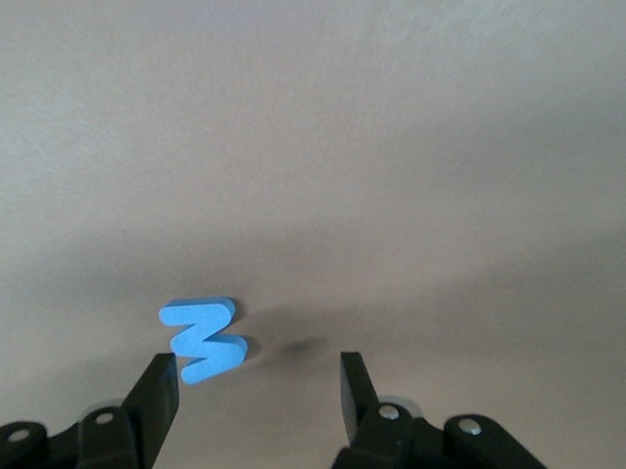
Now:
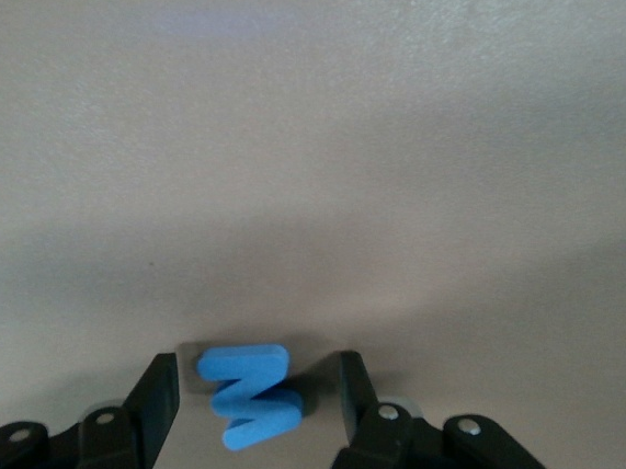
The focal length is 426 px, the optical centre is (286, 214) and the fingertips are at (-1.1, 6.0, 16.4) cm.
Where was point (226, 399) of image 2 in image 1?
[183, 341]
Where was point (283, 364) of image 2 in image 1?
[229, 311]
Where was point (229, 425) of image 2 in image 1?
[186, 363]
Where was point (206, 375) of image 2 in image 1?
[168, 321]
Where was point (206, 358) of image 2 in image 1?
[168, 307]
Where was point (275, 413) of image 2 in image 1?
[223, 353]
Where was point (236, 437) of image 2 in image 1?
[191, 374]
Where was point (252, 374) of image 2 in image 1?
[204, 320]
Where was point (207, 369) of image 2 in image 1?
[169, 316]
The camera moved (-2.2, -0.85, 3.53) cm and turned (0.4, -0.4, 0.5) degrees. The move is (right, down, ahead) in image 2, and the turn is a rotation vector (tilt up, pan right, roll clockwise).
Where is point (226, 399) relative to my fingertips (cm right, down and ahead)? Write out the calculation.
Same point in image 1: (183, 341)
Lens distortion: small
Corrected for the turn = (183, 341) rotated by (-0.4, 0.4, -0.5) degrees = (187, 345)
Parallax in y = 345 - 399 = -54 px
Pixels from centre = 345 - 214 = 131 px
Depth = (focal length * move down - pixels from centre * move ahead) / parallax = (426 * (-0.85) - 131 * 3.53) / (-54) = (-362.1 - 462.43) / (-54) = -824.53 / (-54) = 15.3 cm
Right of the camera = (x - centre x) * depth / focal length = (226 - 286) * 15.3 / 426 = -2.2 cm
Down from the camera = (y - centre y) * depth / focal length = (399 - 214) * 15.3 / 426 = 6.6 cm
Offset = (right, down, depth) - fingertips = (-2.2, 6.6, 15.3) - (-1.1, 6.0, 16.4) = (-1.1, 0.6, -1.1) cm
Between the fingers? yes
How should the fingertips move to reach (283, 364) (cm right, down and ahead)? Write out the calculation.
Same point in image 1: (229, 311)
Lens distortion: small
Corrected for the turn = (229, 311) rotated by (-0.4, 0.4, -0.5) degrees = (233, 315)
Parallax in x = 233 - 283 = -50 px
Pixels from centre = 233 - 286 = -53 px
Depth = (focal length * move right - pixels from centre * move ahead) / parallax = (426 * (-2.2) - (-53) * 3.53) / (-50) = (-937.2 - (-187.09)) / (-50) = -750.11 / (-50) = 15.0 cm
Right of the camera = (x - centre x) * depth / focal length = (283 - 286) * 15.0 / 426 = -0.1 cm
Down from the camera = (y - centre y) * depth / focal length = (364 - 214) * 15.0 / 426 = 5.3 cm
Offset = (right, down, depth) - fingertips = (-0.1, 5.3, 15.0) - (-1.1, 6.0, 16.4) = (1.0, -0.7, -1.4) cm
Between the fingers? yes
